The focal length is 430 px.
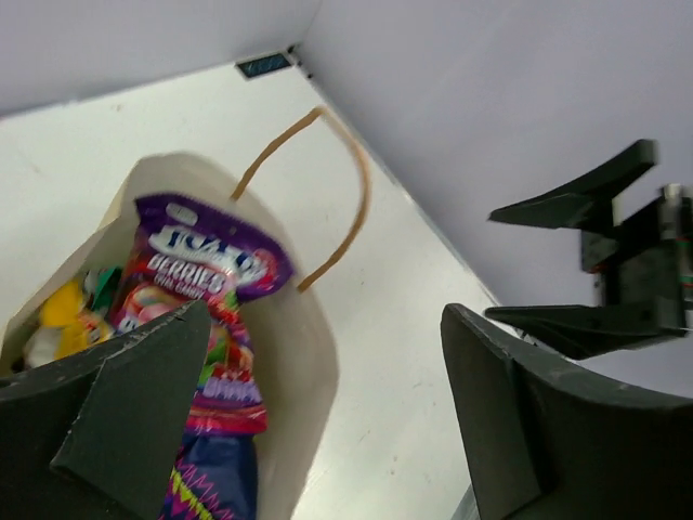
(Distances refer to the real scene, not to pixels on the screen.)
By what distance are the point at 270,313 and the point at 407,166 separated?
547 millimetres

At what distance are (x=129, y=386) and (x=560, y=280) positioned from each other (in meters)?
0.737

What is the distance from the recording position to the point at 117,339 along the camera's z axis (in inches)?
4.09

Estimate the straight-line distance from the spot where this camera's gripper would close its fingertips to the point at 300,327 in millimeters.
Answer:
136

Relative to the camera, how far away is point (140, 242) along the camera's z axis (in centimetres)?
27.0

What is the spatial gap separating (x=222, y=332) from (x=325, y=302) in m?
0.318

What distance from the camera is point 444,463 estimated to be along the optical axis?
22.15 inches

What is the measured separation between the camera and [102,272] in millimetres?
289

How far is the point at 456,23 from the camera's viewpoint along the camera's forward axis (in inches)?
23.67

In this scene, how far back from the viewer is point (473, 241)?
0.765 meters

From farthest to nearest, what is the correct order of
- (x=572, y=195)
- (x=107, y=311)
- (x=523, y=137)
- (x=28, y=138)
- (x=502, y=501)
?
(x=523, y=137) > (x=28, y=138) > (x=572, y=195) > (x=107, y=311) > (x=502, y=501)

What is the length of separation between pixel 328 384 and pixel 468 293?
501mm

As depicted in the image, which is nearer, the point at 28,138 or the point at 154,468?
the point at 154,468

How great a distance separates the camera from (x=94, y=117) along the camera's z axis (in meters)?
0.523

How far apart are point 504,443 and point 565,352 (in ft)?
0.851

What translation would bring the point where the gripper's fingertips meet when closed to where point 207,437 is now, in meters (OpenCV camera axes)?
(-0.072, 0.085, 0.100)

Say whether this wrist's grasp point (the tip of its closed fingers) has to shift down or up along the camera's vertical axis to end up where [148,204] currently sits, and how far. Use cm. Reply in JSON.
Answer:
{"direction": "up", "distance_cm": 5.4}

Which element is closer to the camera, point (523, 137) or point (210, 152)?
point (210, 152)

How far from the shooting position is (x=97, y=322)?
27.3 centimetres

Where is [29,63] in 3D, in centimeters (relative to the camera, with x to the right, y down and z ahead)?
(-32.7, -21.2, 44.5)

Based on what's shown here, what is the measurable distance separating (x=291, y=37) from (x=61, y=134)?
1.395ft

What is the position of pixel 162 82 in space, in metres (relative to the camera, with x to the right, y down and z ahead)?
(-0.247, -0.255, 0.593)

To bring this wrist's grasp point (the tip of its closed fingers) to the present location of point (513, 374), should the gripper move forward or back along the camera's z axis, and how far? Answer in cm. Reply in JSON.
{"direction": "back", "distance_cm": 6.2}

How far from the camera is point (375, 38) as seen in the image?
2.253 feet

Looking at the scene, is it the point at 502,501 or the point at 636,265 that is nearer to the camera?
the point at 502,501

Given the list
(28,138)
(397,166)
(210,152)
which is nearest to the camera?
(28,138)

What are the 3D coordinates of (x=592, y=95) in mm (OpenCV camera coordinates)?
(331, -219, 547)
